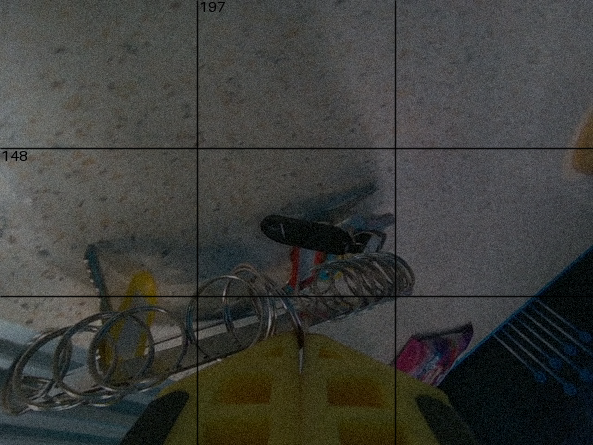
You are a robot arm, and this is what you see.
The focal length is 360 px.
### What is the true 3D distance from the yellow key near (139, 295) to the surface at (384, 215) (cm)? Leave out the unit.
15.7

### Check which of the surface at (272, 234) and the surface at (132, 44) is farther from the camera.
surface at (272, 234)

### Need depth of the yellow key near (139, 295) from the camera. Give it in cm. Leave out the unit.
16.8

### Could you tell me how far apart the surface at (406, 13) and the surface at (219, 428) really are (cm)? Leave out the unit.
17.5

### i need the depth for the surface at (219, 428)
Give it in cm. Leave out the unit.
6.0

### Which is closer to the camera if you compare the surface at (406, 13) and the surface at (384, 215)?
surface at (406, 13)

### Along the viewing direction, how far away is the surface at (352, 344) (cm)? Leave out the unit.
34.4

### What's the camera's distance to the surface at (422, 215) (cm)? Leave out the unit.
27.1

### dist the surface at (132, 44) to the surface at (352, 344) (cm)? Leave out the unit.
30.7

